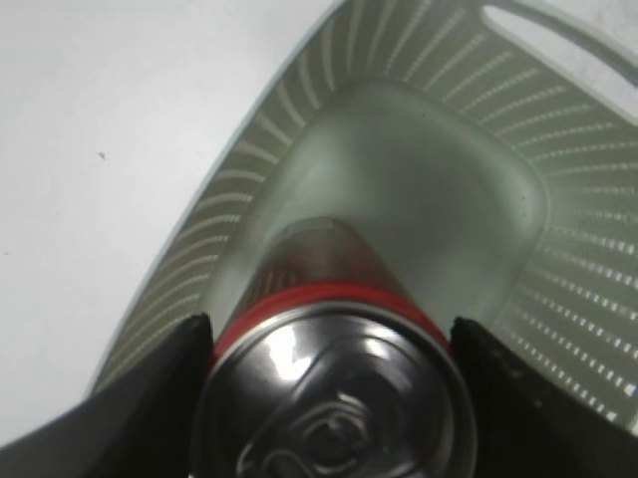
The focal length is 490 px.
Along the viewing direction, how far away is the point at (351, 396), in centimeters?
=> 8.6 cm.
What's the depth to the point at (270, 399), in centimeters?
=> 8.8 cm.
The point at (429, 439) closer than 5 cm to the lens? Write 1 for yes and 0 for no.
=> 0
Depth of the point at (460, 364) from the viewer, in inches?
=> 4.2 in.
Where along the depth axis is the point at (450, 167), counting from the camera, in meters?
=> 0.223 m.
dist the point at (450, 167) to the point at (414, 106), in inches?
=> 1.3 in.
